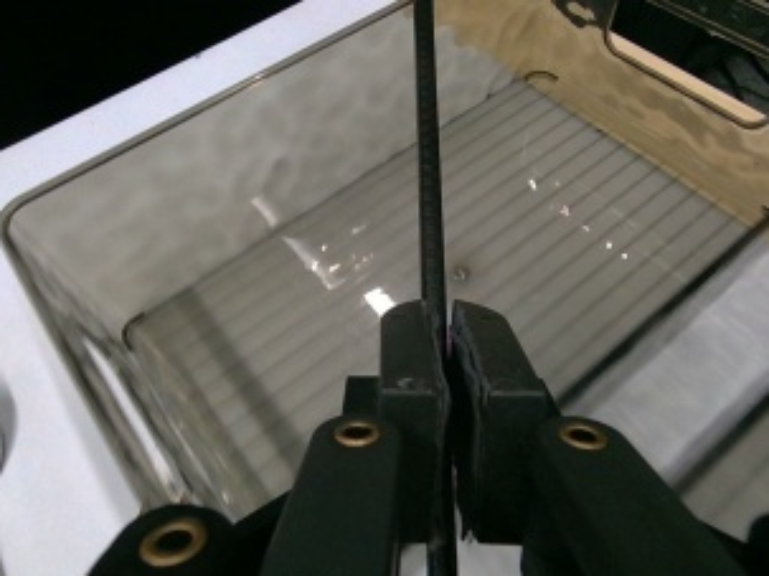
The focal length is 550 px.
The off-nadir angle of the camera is 33°.
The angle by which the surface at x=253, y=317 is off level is 0°.
